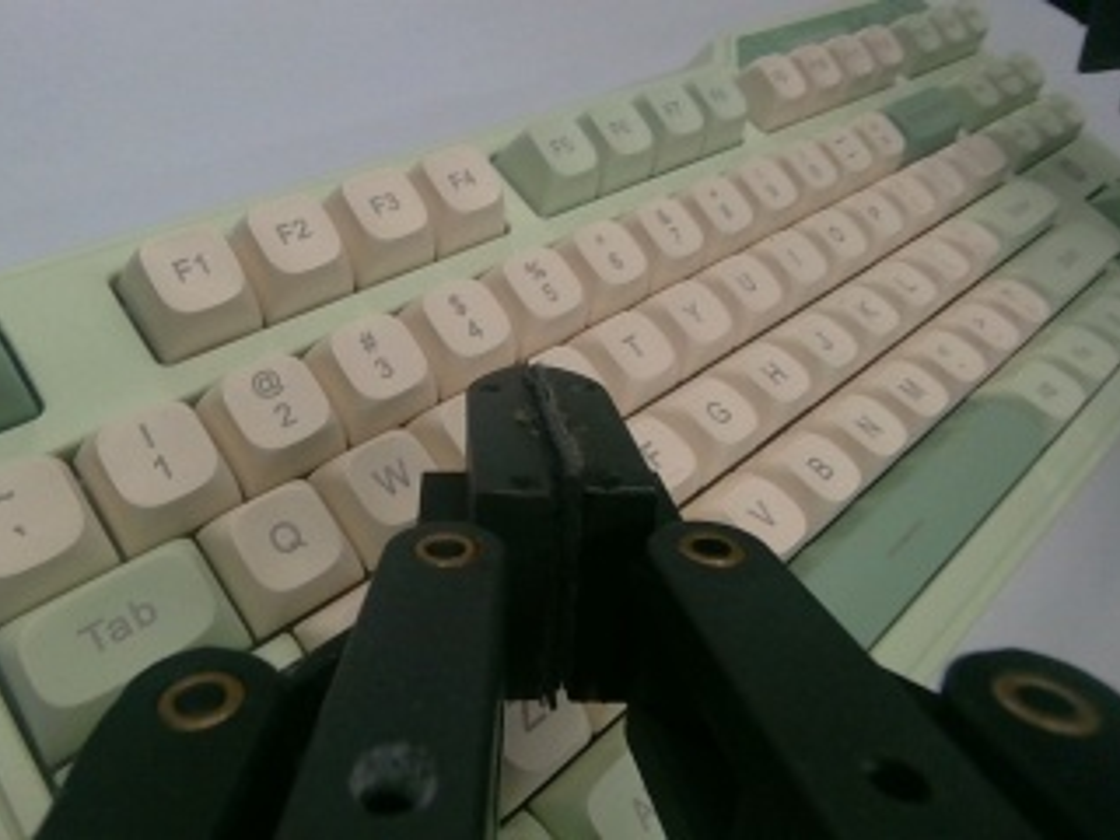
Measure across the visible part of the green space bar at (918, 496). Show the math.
Physical size ≈ 1.8 cm
Edge pixels: (893, 471), (962, 540)
Size in the image = √((962 - 893)² + (540 - 471)²) = 98 px
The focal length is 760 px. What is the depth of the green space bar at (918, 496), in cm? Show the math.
Depth = focal length · physical size / size in the image = 760 · 1.8 / 98 = 14.0 cm
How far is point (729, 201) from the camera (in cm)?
17.1
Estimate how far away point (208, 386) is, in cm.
12.0
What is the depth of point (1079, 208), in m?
0.233
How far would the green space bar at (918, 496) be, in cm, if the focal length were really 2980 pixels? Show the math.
Depth = focal length · physical size / size in the image = 2980 · 1.8 / 98 = 54.7 cm
